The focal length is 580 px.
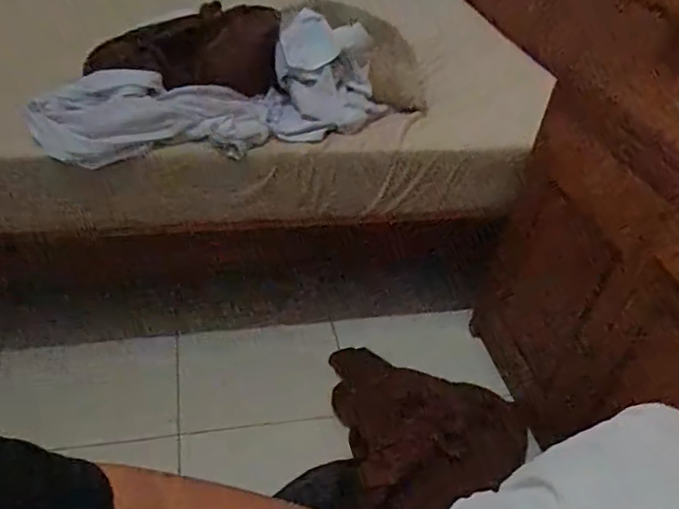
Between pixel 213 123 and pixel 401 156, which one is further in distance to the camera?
pixel 401 156

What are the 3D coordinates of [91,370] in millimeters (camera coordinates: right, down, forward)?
(-543, 254, 1272)

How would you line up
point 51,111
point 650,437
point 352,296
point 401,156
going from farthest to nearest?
point 352,296 > point 401,156 > point 51,111 > point 650,437

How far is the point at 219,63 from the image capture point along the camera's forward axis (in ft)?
3.93

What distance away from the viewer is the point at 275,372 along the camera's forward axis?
4.355 ft

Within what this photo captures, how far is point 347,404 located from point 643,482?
831 mm

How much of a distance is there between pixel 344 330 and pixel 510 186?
0.56m

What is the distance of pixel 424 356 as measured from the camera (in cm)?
159.2

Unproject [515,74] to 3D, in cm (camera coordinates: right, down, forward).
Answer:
(45.2, -46.2, 150.1)

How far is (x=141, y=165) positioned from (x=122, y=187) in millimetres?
57

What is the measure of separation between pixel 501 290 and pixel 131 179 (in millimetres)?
917

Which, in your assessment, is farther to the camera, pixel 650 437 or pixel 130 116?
pixel 130 116

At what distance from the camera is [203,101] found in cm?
113.9

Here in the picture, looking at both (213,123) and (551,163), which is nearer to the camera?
(213,123)

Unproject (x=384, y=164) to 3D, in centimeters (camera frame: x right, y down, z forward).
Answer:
(9.7, -19.5, 126.7)

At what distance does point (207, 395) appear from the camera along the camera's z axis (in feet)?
4.25

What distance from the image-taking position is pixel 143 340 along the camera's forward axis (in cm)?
134.8

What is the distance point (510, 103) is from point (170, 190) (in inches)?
33.07

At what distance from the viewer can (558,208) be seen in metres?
1.36

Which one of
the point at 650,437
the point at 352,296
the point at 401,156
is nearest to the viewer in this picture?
the point at 650,437

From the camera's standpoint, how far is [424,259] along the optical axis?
4.787 ft

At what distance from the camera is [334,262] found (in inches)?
56.38

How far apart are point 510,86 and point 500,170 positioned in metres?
0.31
